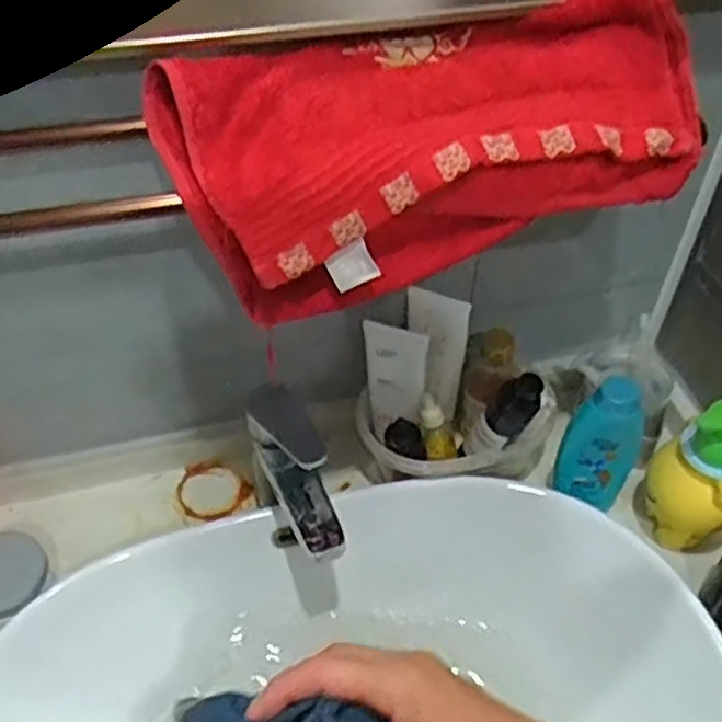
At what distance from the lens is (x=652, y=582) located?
2.049 ft

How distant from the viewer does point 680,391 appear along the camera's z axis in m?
0.81

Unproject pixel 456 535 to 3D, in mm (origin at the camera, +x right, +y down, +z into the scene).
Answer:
(84, 152, 689)

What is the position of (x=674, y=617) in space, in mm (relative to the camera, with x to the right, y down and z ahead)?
(245, 200, 613)

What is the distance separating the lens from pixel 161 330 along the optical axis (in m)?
0.68

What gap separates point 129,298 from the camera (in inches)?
25.46

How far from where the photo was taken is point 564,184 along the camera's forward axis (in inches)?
19.00

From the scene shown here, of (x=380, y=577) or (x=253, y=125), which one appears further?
(x=380, y=577)

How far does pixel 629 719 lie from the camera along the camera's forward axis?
62.6 cm

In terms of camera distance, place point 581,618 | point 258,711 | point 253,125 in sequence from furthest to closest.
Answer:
1. point 581,618
2. point 253,125
3. point 258,711

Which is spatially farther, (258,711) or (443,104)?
(443,104)

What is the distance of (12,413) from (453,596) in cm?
42.5

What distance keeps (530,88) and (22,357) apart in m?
0.47

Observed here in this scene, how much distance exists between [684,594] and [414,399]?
27.2 cm

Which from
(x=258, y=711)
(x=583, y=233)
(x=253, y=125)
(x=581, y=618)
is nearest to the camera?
(x=258, y=711)

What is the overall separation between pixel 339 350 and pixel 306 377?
1.68 inches

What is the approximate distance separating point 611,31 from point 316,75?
19.3cm

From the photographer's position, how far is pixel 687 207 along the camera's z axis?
71.3 centimetres

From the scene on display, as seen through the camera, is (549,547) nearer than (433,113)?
No

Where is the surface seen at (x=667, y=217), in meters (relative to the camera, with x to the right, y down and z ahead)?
(0.287, -0.135, 0.730)

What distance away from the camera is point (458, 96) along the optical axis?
48.8 cm

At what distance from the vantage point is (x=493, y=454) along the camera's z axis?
2.289 ft

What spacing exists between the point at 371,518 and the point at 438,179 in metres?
0.35
